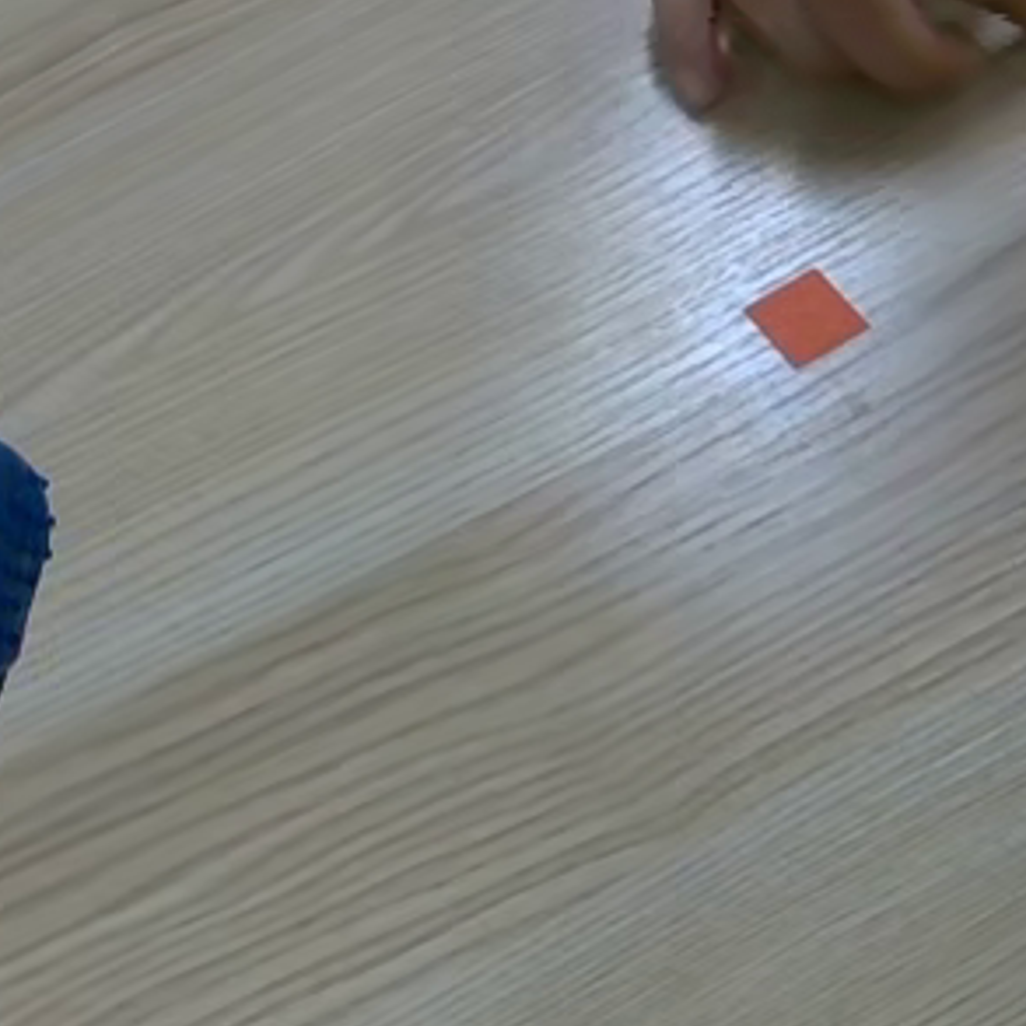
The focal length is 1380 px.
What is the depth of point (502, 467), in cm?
31.3
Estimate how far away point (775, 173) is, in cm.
33.0
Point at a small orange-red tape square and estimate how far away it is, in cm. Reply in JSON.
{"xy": [807, 320], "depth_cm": 31.5}
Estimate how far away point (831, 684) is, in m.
0.283
